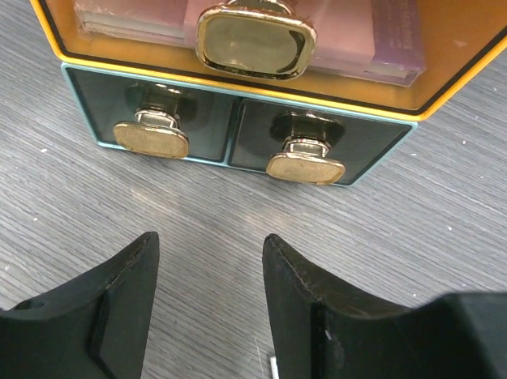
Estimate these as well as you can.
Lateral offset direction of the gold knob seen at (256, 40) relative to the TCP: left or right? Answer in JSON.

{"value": "right"}

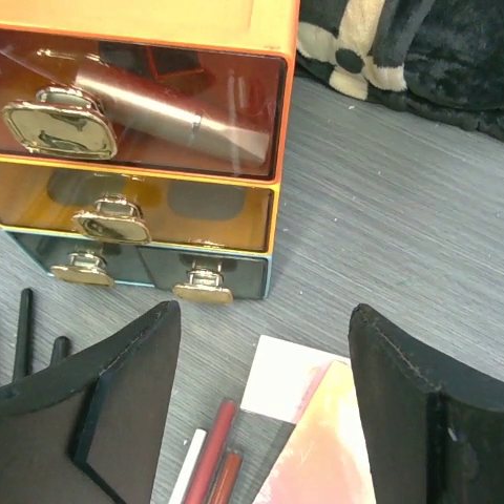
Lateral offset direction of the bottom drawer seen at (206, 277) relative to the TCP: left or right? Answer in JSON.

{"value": "left"}

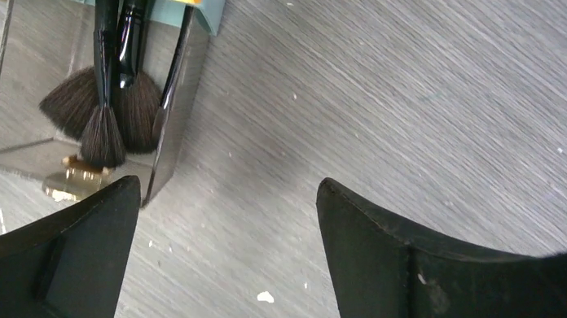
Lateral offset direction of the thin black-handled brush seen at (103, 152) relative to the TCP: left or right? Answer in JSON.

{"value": "left"}

